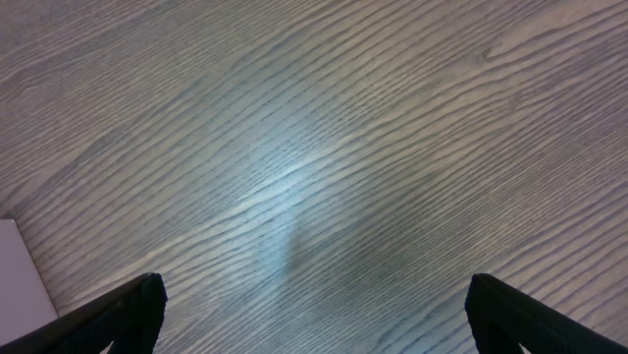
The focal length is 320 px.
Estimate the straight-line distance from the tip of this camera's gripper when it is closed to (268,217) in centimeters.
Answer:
19.6

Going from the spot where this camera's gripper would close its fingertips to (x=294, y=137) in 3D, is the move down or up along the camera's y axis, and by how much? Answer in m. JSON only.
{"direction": "up", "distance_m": 0.070}

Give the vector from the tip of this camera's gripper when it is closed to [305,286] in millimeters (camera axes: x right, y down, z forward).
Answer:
(-5, 63, 185)

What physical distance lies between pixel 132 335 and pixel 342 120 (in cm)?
24.4

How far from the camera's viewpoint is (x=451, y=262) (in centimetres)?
27.9

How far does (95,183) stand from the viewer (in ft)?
0.969

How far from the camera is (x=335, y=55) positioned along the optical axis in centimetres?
30.2

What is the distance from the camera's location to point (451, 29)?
11.88 inches

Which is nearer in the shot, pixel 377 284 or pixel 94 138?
pixel 377 284

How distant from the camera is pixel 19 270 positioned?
27.2 centimetres

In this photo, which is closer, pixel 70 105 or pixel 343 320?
pixel 343 320

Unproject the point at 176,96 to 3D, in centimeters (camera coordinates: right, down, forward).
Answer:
(-12.9, -7.5, 30.2)

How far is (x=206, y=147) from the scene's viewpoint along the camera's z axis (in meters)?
0.296

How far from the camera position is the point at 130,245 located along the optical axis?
11.35 inches

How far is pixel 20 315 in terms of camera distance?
0.253 m

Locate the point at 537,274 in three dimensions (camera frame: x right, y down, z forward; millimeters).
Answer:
(198, 86, 275)

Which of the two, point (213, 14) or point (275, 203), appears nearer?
point (275, 203)

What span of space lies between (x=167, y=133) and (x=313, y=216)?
0.158m

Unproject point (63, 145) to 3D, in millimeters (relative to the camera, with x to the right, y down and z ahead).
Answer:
(-236, -29, 300)

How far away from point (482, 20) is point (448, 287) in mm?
251

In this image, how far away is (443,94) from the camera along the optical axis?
29.5cm

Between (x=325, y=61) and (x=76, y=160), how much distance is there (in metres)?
0.254

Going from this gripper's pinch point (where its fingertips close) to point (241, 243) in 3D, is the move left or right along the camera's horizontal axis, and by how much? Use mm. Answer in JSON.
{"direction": "left", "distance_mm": 62}

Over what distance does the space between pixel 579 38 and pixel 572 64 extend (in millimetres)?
26

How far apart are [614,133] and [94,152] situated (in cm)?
48.1
